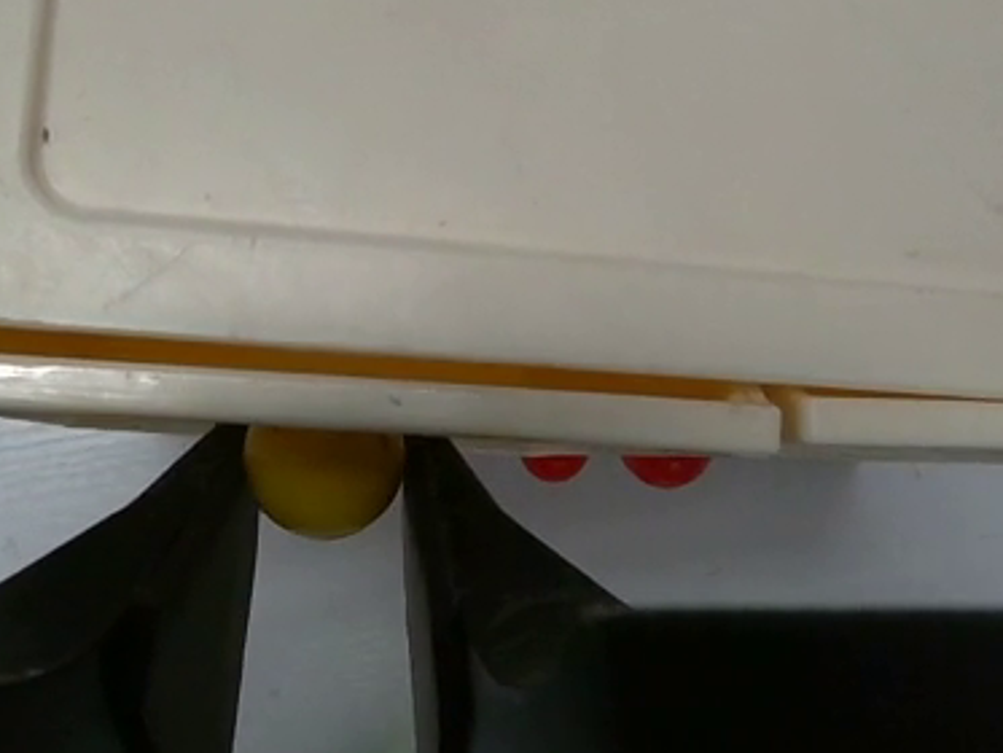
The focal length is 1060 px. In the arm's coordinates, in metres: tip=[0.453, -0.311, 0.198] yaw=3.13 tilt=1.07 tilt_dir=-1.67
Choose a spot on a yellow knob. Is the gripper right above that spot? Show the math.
Yellow knob: at (324, 482)
Spot straight below the gripper: (329, 448)
Offset right in the picture ≈ -0.003 m
Offset up in the picture ≈ -0.006 m
Picture right, in the arm's axes = (cos(yaw), sin(yaw)) = (cos(3.13), sin(3.13)) = (-1.000, 0.012)
Picture up, in the arm's axes = (-sin(yaw), cos(yaw)) = (-0.012, -1.000)
Move = offset right × picture right + offset up × picture up = -0.003 × (-1.000, 0.012) + (-0.006) × (-0.012, -1.000) = (0.003, 0.006) m
New position = tip + move = (0.453, -0.311) + (0.003, 0.006) = (0.456, -0.305) m
Distance to move = √(0.003² + 0.006²) = 0.007 m
Lined up (within 0.02 m)? 0.007 < 0.02, so yes
